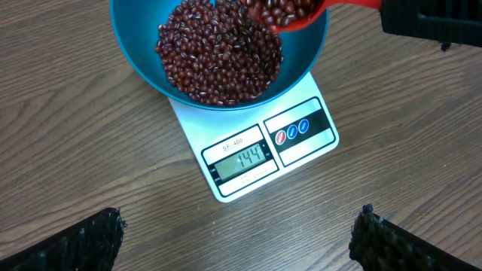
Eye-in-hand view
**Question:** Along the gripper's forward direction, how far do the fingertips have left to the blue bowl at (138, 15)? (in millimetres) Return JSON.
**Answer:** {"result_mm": 164}

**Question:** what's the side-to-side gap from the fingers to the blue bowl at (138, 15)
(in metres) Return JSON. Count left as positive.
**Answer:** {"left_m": 0.089}

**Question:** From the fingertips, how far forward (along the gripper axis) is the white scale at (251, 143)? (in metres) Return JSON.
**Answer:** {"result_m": 0.160}

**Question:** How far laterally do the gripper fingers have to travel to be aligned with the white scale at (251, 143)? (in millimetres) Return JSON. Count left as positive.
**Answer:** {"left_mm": -11}

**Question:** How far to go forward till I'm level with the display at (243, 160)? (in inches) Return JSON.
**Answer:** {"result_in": 6.0}

